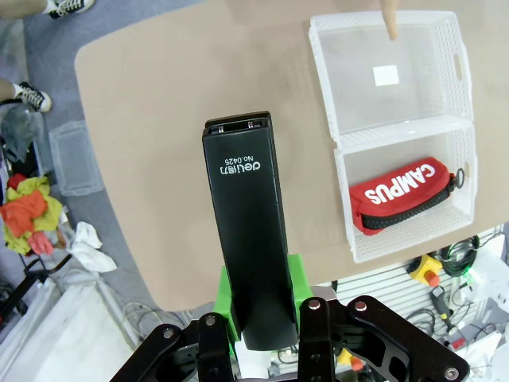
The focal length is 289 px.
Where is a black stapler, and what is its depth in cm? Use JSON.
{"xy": [246, 231], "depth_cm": 11.6}
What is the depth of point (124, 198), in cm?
52.4
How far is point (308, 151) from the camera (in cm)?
50.7
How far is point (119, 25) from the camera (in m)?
1.111
